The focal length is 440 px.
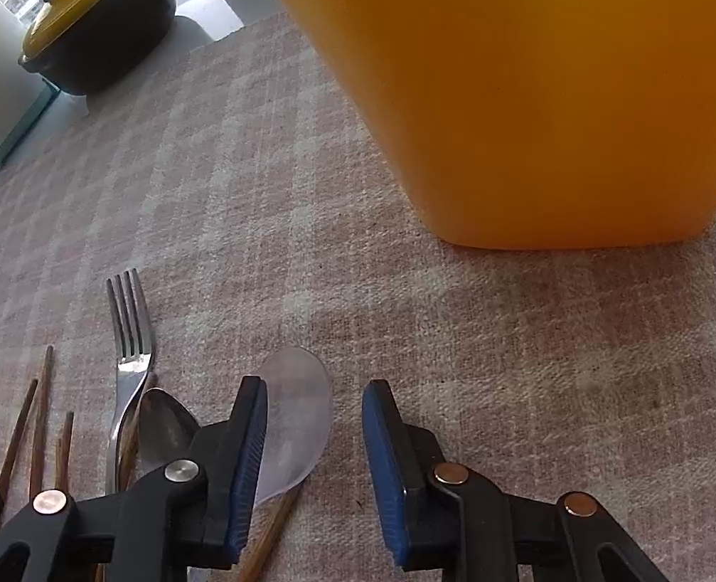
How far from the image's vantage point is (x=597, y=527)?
0.201ft

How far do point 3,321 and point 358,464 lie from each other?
0.904 ft

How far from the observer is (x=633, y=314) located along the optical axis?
119mm

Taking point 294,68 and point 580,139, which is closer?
point 580,139

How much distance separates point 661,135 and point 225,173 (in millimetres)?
190

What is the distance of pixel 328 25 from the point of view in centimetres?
7.0

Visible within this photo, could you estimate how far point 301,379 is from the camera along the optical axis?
0.148 m

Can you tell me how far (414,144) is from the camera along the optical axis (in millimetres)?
100

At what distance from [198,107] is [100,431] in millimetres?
197

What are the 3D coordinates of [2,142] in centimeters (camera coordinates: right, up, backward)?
(-41.2, 17.3, -36.4)

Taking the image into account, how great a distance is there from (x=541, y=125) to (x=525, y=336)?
7.0 cm

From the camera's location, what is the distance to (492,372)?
0.422ft

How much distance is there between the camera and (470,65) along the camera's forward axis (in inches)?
2.70

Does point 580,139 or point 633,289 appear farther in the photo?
point 633,289

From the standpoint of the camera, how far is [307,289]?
0.534ft

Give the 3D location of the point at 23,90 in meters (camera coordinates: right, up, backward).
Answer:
(-0.383, 0.233, -0.357)

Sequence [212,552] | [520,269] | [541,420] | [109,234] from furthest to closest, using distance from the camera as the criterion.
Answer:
1. [109,234]
2. [520,269]
3. [541,420]
4. [212,552]

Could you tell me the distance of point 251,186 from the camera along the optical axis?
0.643 feet

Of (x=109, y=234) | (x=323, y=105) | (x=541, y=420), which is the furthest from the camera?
(x=109, y=234)

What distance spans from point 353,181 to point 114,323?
131 mm

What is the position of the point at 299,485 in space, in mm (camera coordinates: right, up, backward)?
(-18, -64, -133)

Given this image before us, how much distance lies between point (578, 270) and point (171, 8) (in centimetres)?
40.6

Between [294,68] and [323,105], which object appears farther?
[294,68]
